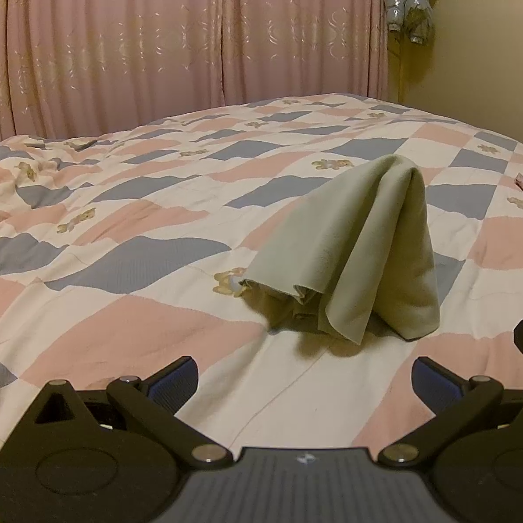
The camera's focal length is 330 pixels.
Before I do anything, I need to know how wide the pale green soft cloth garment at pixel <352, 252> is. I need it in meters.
0.151
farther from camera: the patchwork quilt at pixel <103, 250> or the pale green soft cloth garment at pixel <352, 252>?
patchwork quilt
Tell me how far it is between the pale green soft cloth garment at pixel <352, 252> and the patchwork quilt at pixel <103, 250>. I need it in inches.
12.5
